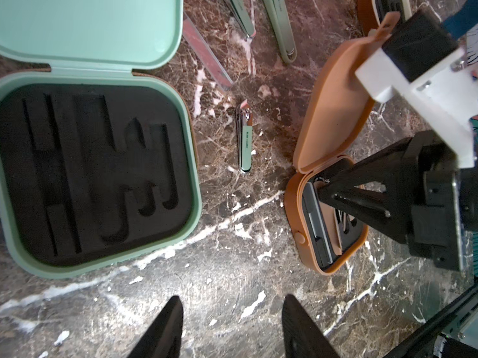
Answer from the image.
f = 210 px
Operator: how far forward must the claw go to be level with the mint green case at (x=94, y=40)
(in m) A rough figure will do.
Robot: 0.08 m
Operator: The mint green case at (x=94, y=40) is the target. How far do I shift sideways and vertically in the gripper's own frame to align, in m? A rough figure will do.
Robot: left: 0.08 m; up: 0.10 m
